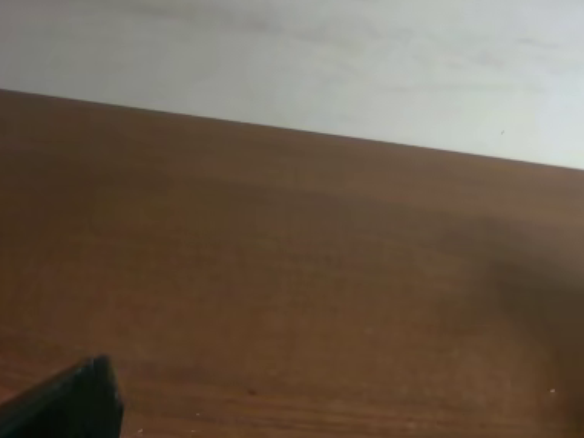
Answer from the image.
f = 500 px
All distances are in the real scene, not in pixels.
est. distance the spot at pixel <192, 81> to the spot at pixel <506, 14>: 37.5 cm
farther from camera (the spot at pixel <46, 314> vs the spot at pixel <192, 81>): the spot at pixel <192, 81>
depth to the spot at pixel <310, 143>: 59.7 cm
